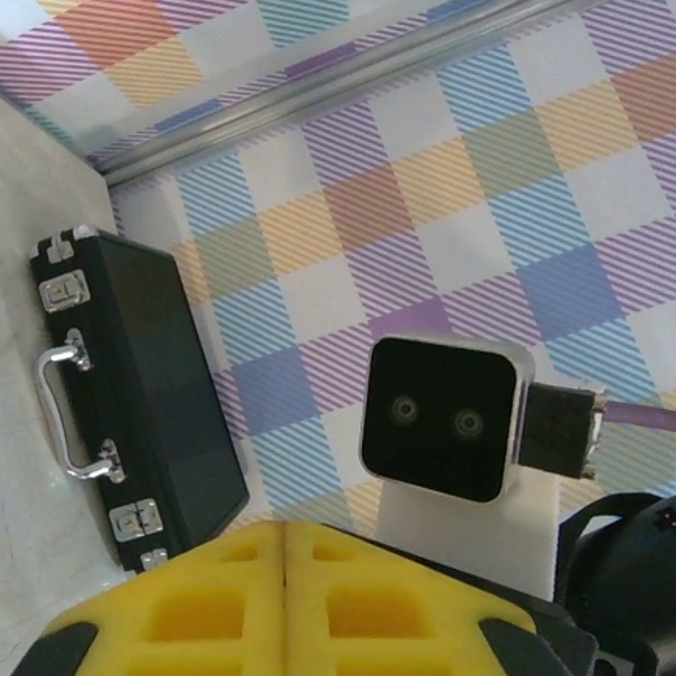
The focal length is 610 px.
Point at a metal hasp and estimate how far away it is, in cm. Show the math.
Pixel: (134, 521)
Opposite edges: (112, 527), (160, 513)
Size in the image = sqrt((160 - 112)^2 + (527 - 513)^2) = 50 px
Physical size ≈ 4.2 cm
Depth = focal length * physical size / size in the image = 610 * 4.2 / 50 = 51.2 cm
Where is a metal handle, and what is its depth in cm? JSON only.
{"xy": [72, 353], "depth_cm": 48.9}
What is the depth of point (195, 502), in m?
0.524
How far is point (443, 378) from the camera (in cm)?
16.8
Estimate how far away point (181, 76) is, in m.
0.685
